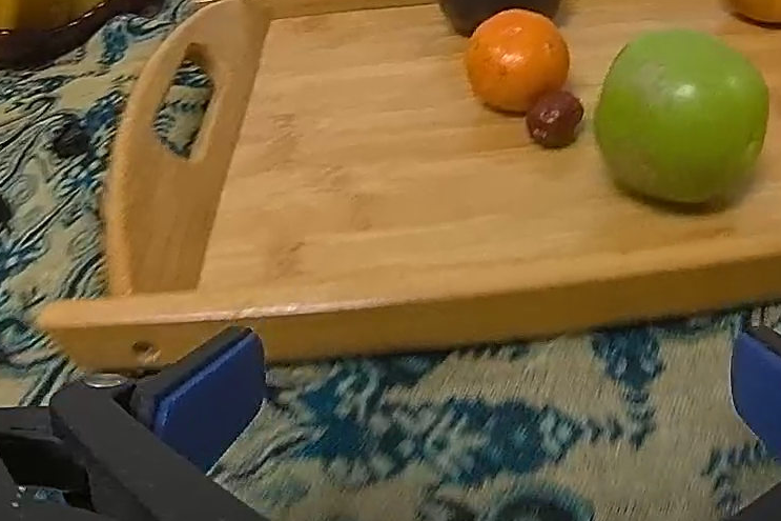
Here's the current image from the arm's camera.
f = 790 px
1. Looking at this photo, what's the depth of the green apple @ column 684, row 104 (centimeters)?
The green apple @ column 684, row 104 sits about 23.9cm away.
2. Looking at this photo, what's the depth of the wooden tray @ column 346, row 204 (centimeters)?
The wooden tray @ column 346, row 204 sits about 27.7cm away.
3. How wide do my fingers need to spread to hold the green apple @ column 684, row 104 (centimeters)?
Maybe 5.6cm.
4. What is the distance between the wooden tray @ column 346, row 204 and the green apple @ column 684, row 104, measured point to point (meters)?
Close to 0.123m.
